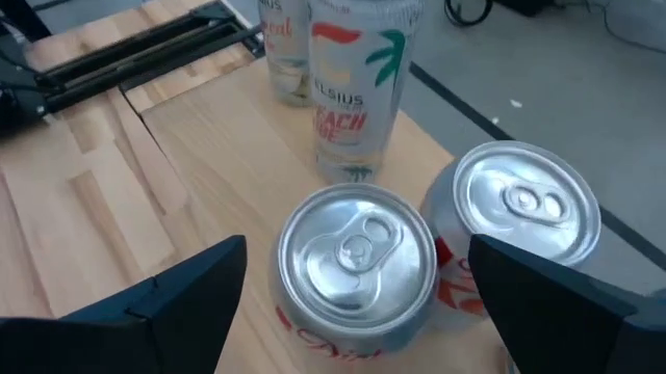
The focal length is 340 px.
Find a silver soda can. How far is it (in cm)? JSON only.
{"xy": [355, 276], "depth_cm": 11.6}
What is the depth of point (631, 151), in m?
1.54
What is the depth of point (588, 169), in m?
1.48
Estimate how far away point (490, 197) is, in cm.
12.9
